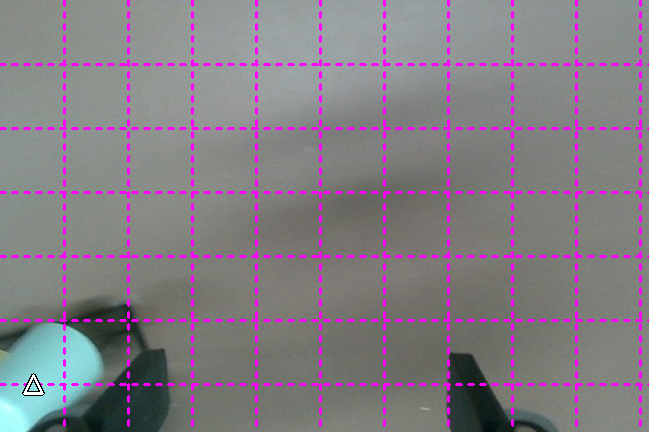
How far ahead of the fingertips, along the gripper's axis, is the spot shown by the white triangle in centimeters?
20.8

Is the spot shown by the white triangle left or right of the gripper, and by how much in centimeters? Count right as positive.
-23.8

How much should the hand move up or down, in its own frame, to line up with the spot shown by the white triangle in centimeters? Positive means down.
+12.3

